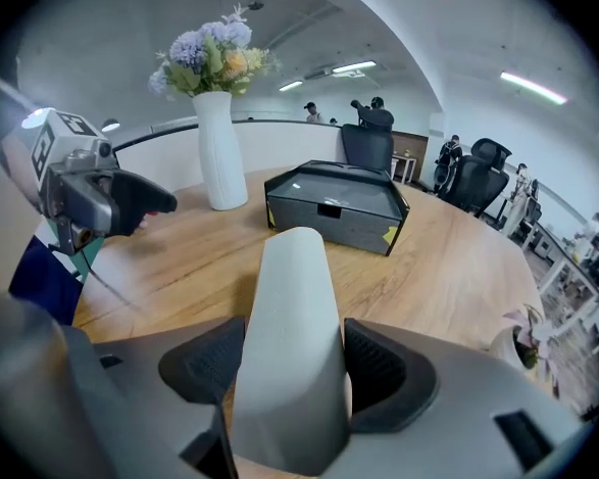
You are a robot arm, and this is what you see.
Is the camera more than 60 centimetres away from the spot at pixel (261, 244)? Return a boolean.
False
Is the camera more than 15 centimetres away from the spot at pixel (199, 326)? Return a boolean.
False
Is the camera more than 50 centimetres away from the spot at pixel (195, 247)? Return a boolean.
False
Is the camera more than 170 centimetres away from the spot at pixel (398, 146)? Return a boolean.
True
Is the camera more than 18 centimetres away from the spot at pixel (335, 347)? Return a boolean.
False
